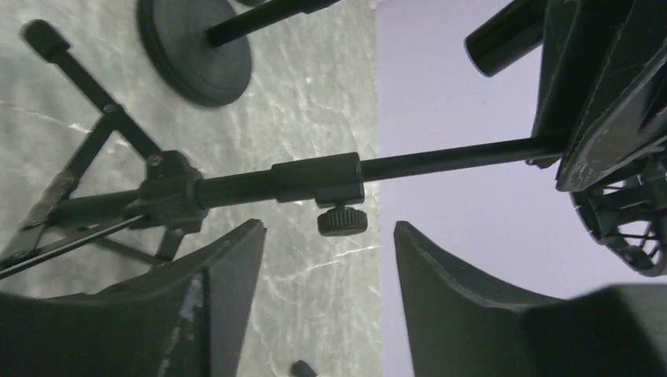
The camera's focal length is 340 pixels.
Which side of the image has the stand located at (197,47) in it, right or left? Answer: Left.
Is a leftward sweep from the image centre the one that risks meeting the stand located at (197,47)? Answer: Yes.
